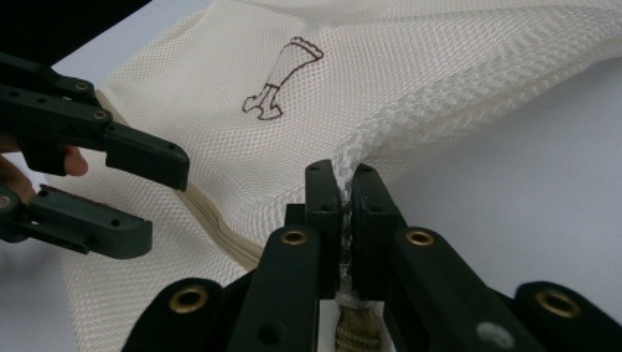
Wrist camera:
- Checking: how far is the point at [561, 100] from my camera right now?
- 18.6 cm
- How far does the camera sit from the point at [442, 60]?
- 18.8 cm
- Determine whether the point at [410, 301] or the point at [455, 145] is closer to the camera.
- The point at [410, 301]
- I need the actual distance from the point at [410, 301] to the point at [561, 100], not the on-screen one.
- 18.8 cm
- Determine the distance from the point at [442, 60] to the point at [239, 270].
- 16.7 cm
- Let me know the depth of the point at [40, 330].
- 18.9 cm
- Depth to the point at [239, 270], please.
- 16.9 cm
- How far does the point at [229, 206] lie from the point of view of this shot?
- 19.4 cm
